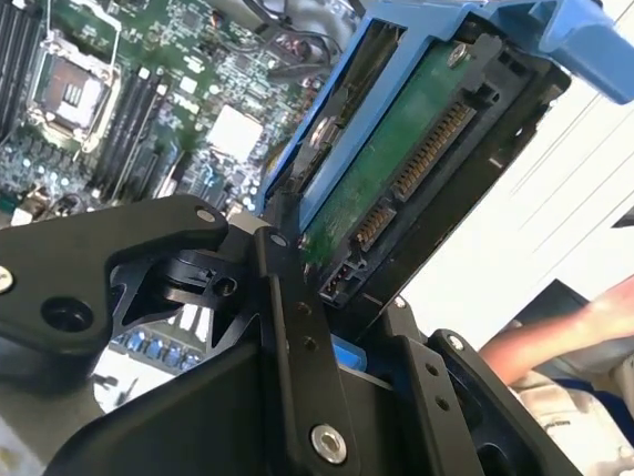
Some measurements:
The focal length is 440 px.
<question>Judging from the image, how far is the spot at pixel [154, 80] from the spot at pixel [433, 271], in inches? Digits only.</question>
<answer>16</answer>
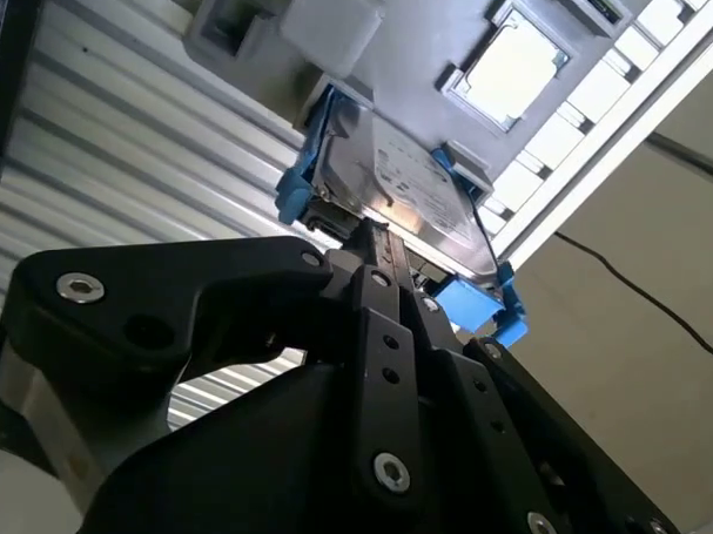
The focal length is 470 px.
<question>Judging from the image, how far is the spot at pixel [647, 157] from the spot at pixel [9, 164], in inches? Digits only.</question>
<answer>51</answer>
